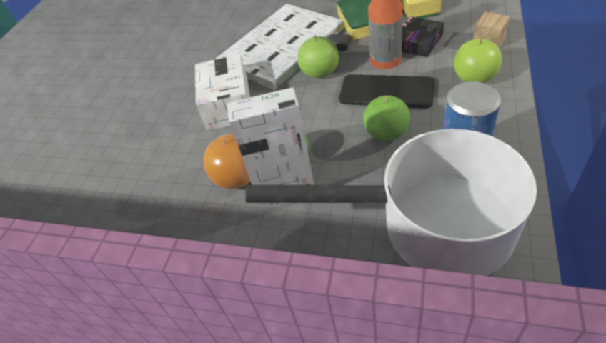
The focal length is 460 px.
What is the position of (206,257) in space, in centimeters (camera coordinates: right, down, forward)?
(-5.1, 4.5, 24.3)

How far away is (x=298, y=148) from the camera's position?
594 mm

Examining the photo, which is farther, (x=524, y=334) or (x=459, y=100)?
(x=459, y=100)

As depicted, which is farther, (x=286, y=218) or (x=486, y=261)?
(x=286, y=218)

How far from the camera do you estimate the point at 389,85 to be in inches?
31.63

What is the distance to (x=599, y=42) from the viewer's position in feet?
6.941

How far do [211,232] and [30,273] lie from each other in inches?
14.70

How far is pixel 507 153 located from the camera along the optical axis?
0.569 m

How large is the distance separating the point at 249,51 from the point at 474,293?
0.785 m

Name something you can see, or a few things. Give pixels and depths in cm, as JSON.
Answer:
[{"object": "plug", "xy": [341, 41], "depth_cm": 89.1}, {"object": "phone", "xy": [387, 85], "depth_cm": 80.4}, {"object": "box", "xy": [421, 36], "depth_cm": 85.2}, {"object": "book", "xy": [280, 43], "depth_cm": 91.7}]

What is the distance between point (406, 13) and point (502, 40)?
201mm

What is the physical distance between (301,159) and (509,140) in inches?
12.80

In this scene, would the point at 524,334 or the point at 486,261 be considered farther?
the point at 486,261

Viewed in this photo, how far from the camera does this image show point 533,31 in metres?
2.239

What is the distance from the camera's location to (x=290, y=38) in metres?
0.923

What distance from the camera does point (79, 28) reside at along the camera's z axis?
1.114 meters

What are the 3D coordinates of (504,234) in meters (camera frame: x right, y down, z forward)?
(0.214, 0.066, 0.488)

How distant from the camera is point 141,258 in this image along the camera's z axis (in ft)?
0.815
